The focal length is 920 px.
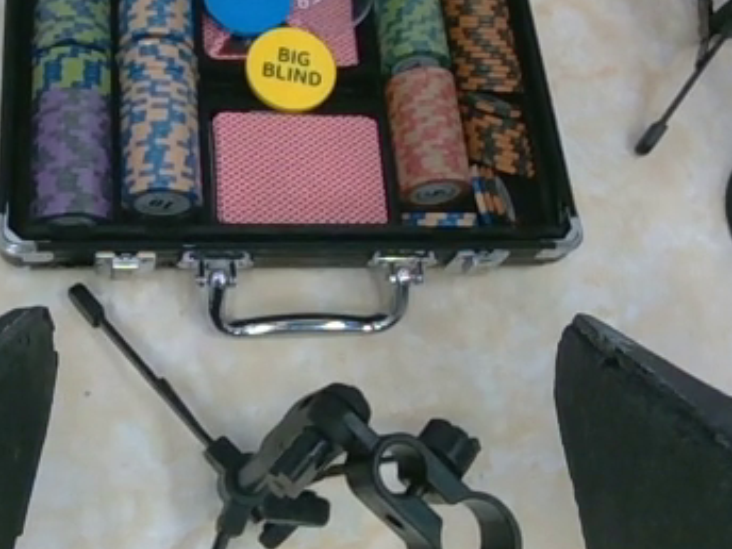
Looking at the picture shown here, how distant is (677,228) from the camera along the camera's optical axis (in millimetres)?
567

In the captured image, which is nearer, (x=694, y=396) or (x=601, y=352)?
(x=694, y=396)

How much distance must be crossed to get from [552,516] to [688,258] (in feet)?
0.60

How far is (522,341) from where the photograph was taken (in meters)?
0.51

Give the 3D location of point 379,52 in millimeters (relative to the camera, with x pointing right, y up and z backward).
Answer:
(7, 126, -515)

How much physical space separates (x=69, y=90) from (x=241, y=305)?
0.14 m

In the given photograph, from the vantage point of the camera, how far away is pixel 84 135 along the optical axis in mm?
428

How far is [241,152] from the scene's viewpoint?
47.6 centimetres

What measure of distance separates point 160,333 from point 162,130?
10.0cm

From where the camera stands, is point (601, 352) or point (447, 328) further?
point (447, 328)

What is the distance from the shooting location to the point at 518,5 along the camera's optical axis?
1.793ft

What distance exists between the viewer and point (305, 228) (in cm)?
45.3

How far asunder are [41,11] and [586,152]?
0.33m

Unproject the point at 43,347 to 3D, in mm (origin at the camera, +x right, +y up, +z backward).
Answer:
(-51, -12, -143)

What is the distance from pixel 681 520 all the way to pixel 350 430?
0.570 ft

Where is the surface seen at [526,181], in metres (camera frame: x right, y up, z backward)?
(0.087, 0.052, -0.515)

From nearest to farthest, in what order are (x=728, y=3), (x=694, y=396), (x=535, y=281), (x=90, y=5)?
(x=694, y=396)
(x=90, y=5)
(x=535, y=281)
(x=728, y=3)

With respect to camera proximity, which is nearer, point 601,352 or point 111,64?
point 601,352

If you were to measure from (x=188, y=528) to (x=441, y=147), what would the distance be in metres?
0.23

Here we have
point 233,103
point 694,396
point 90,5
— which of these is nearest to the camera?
point 694,396

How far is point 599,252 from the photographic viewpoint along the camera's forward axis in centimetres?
54.5

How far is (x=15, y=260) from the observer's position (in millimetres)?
425

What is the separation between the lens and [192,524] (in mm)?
429
